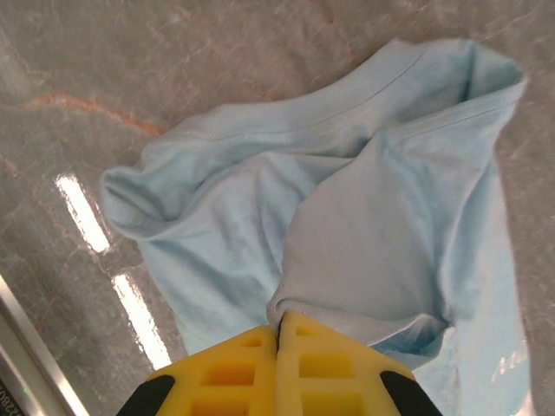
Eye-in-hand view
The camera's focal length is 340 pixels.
Which one's further back, point (x=19, y=381) or point (x=539, y=369)? Tell me briefly. -> When point (x=19, y=381) and point (x=539, y=369) are compared by camera distance, the farther is point (x=539, y=369).
From point (x=166, y=145), how far is point (x=539, y=369)? Tell me briefly. -> The straight-line distance between point (x=166, y=145) and point (x=539, y=369) is 32.6 centimeters.
Quick one: point (x=166, y=145) or point (x=371, y=32), which is farther out from the camera? Tell me briefly. -> Checking point (x=371, y=32) against point (x=166, y=145), the farther from the camera turns out to be point (x=371, y=32).
Taking depth into account, what's the distance between point (x=413, y=256) and point (x=19, y=381)? Tell me briefly. -> The 3D distance between point (x=413, y=256) and point (x=19, y=381) comes to 25.2 centimeters.
